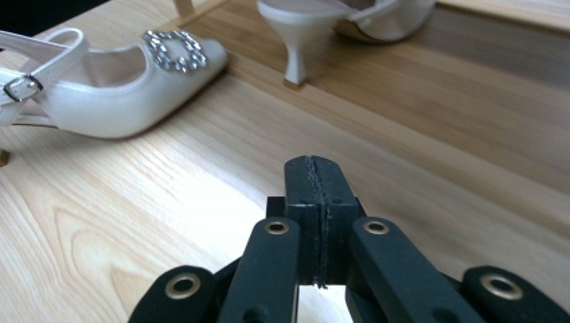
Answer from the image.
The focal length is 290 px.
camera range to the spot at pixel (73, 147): 23.7 cm
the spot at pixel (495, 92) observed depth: 22.8 cm
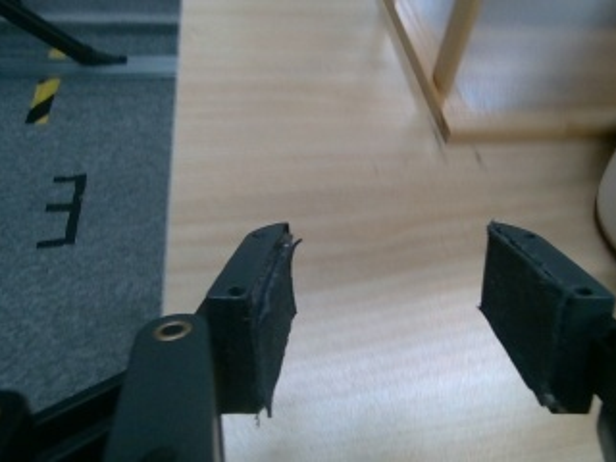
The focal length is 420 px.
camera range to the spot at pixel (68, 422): 6.4 cm
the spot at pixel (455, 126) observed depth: 23.8 cm
